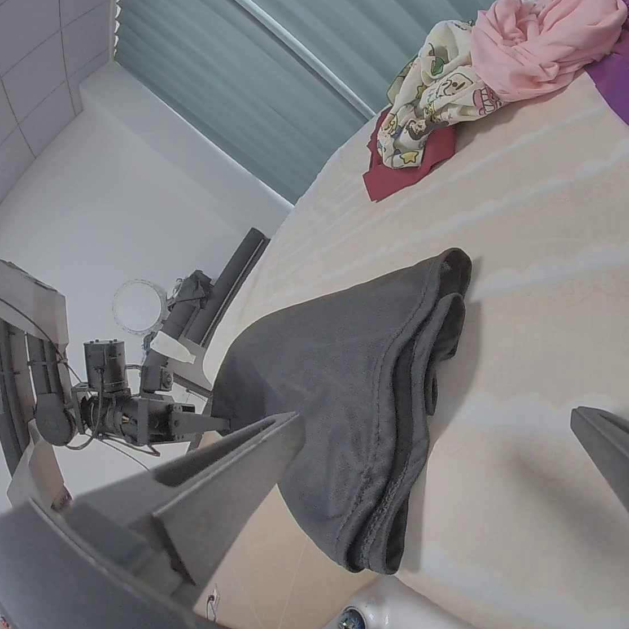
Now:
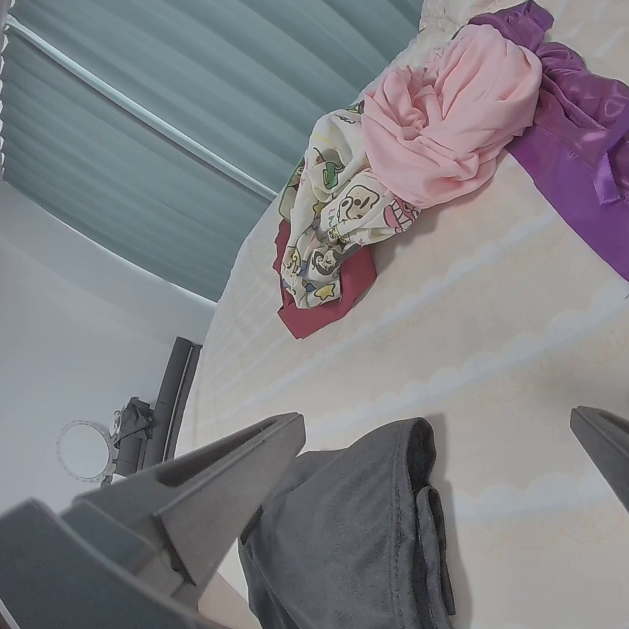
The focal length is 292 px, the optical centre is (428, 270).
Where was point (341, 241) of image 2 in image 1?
[433, 118]
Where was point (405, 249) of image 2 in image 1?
[483, 135]
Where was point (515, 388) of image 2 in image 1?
[538, 206]
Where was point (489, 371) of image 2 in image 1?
[522, 198]
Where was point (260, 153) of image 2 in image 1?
[369, 74]
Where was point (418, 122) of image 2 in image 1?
[518, 39]
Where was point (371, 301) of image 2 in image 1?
[444, 169]
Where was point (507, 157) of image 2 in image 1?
[583, 74]
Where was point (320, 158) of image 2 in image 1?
[432, 52]
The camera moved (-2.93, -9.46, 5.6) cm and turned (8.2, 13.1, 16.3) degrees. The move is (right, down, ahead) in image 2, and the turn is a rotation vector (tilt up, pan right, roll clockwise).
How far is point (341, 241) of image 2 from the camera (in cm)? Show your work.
Match in image 1: (433, 118)
Lens distortion: too large to triangulate
Depth ~ 28.3 cm
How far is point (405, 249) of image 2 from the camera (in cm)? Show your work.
Match in image 1: (483, 135)
Lens distortion: too large to triangulate
Depth ~ 29.4 cm
